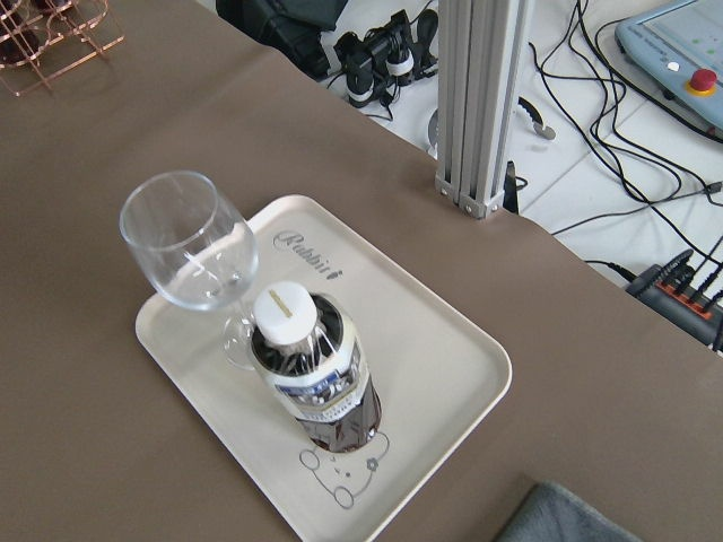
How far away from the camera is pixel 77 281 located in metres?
0.494

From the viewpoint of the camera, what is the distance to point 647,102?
67.2cm

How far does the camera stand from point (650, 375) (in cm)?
41.8

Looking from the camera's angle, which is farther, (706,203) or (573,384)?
(706,203)

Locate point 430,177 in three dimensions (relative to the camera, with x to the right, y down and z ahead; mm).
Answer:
(67, -90, 515)

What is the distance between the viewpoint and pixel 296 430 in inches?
16.44

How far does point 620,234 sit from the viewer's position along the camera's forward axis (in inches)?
23.16

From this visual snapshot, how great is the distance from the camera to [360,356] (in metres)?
0.317

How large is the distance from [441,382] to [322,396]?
0.502 ft

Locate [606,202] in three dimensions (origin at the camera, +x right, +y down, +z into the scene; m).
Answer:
(0.284, -0.078, 0.609)

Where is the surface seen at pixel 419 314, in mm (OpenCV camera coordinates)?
(49, 39, 454)

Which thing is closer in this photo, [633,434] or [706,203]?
[633,434]

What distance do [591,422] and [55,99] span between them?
0.647m

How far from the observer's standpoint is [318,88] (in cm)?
57.7

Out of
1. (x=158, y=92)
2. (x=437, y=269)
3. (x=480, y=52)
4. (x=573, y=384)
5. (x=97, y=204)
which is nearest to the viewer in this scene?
(x=480, y=52)

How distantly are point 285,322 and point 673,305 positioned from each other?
0.421 metres

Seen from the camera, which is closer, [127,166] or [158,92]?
[127,166]

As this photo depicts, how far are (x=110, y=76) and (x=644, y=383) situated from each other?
64.0 centimetres

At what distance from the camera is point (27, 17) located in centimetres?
66.9

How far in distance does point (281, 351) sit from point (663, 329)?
1.088ft

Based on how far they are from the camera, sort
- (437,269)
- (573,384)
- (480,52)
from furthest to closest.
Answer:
(437,269) → (573,384) → (480,52)

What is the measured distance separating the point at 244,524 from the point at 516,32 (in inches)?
16.17

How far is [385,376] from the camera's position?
432 millimetres
